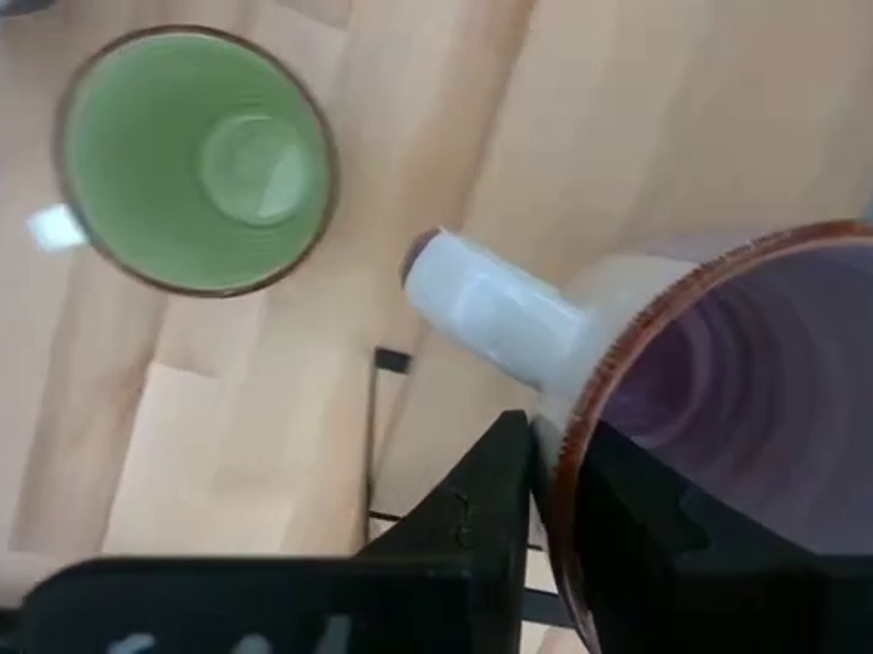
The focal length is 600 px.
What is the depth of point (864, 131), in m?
0.18
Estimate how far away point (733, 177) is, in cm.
18.2
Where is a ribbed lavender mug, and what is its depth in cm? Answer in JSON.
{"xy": [821, 360], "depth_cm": 12.4}
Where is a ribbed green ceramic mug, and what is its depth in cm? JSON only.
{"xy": [195, 148], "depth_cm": 27.0}
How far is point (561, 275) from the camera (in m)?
0.18
